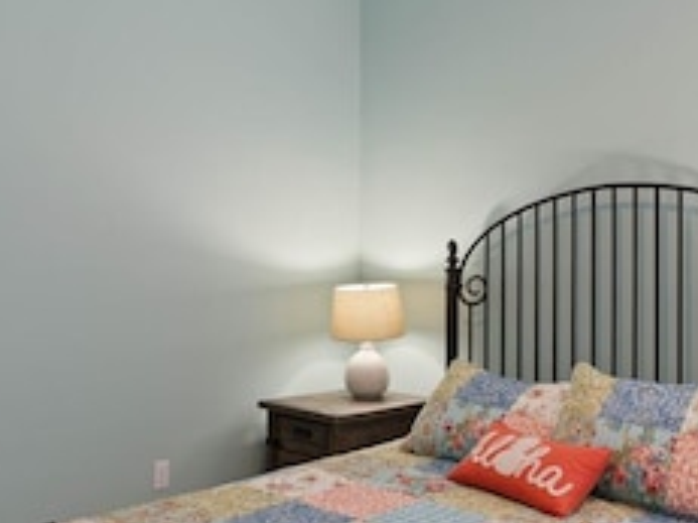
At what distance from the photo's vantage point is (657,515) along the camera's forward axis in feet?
7.88

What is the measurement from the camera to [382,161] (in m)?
4.31

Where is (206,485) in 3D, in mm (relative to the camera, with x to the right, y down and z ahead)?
(-637, 995, 3817)

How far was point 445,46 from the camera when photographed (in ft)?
13.1

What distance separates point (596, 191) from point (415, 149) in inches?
41.2

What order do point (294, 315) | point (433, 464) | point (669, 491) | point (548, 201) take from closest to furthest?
point (669, 491) < point (433, 464) < point (548, 201) < point (294, 315)

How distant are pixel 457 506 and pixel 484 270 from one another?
1498mm

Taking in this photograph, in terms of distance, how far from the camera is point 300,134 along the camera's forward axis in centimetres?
418

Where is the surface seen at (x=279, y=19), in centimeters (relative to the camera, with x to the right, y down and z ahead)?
(-34, -117, 410)

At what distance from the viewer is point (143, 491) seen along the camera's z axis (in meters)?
3.59

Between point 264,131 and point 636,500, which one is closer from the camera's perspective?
point 636,500

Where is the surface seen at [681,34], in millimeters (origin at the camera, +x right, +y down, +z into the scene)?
(1217, -834, 3147)

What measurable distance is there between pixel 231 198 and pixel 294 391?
998mm

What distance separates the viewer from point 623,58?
3.32 meters

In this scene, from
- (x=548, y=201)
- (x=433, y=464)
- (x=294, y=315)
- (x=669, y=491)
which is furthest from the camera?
(x=294, y=315)

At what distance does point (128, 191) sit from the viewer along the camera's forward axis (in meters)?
3.54

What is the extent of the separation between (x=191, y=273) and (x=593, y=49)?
192cm

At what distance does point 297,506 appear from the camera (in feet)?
8.10

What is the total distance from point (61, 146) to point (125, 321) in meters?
0.76

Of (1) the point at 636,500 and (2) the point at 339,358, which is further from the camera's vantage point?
(2) the point at 339,358

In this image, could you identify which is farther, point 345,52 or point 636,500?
point 345,52

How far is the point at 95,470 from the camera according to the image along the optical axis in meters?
3.44

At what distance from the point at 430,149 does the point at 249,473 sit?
68.8 inches
